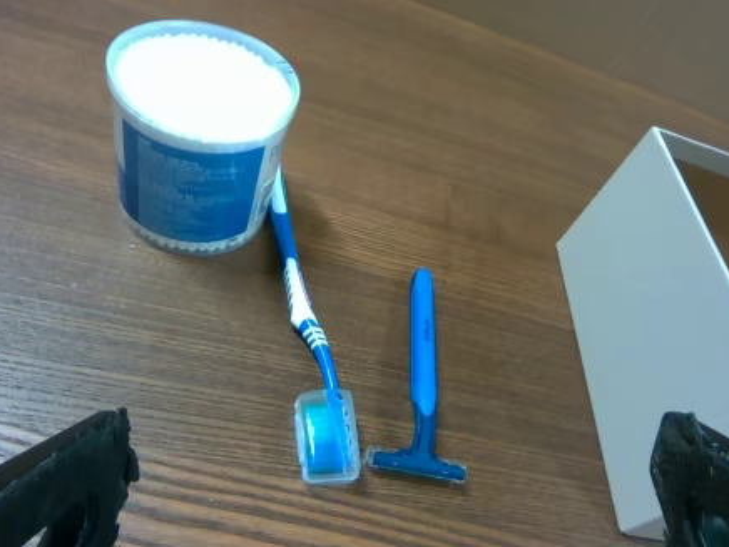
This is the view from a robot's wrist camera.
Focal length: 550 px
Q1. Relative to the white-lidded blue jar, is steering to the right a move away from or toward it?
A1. Away from

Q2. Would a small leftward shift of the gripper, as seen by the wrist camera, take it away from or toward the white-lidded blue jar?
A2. Toward

